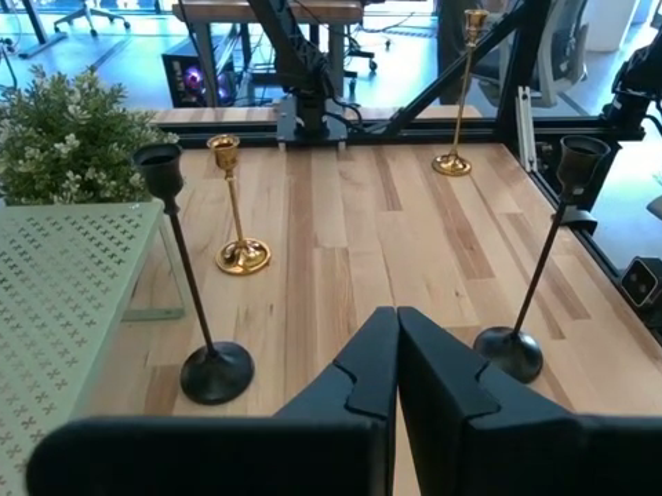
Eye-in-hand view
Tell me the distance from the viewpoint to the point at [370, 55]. 357.3 centimetres
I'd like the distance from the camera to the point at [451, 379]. 6.8 centimetres
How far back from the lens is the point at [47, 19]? 431.7 centimetres
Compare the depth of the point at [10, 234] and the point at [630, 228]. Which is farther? The point at [630, 228]
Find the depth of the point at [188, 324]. 50.6 centimetres
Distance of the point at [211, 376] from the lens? 42.9 centimetres
